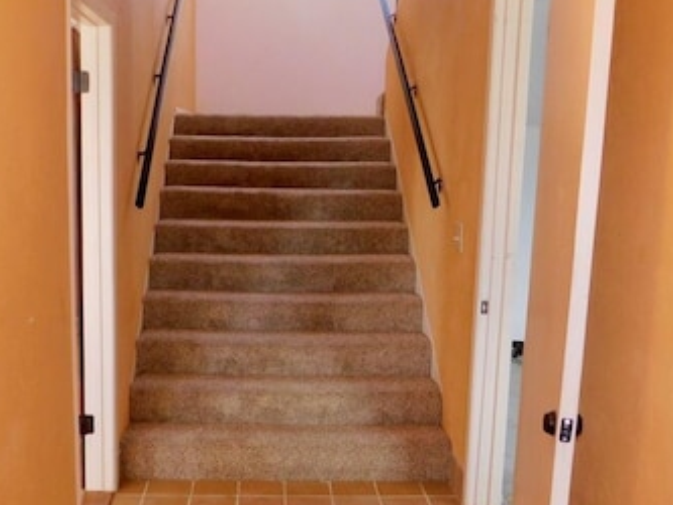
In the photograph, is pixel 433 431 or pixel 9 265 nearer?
pixel 9 265

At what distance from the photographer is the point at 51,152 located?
2.16 meters

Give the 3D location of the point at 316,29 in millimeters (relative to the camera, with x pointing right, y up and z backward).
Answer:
(-173, 1735, -6230)

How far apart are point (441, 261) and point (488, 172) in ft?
2.58

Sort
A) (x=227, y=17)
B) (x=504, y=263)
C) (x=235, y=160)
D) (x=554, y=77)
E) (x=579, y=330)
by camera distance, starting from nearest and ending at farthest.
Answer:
(x=579, y=330) < (x=554, y=77) < (x=504, y=263) < (x=235, y=160) < (x=227, y=17)

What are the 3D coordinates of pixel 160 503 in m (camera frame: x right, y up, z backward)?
(-0.73, -1.04, -3.11)

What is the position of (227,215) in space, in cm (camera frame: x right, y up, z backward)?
(-65, 22, -456)

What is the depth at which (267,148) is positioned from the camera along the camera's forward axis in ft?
16.9

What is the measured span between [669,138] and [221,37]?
16.3ft

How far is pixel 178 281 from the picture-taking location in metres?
4.11

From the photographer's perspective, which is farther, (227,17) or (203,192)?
(227,17)

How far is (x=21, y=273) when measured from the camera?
6.16 ft

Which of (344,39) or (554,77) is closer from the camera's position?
(554,77)

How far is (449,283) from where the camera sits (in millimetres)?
3502

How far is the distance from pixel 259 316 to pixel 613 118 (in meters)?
2.36

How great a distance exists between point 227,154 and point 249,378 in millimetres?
1899

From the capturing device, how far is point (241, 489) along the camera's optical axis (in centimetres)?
329

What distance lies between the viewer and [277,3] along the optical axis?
6.18 metres

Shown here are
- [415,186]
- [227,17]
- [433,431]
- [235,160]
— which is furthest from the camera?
[227,17]

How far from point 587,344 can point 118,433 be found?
6.80 feet

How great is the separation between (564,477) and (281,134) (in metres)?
4.05

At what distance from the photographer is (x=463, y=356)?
3252 millimetres

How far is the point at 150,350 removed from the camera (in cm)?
369
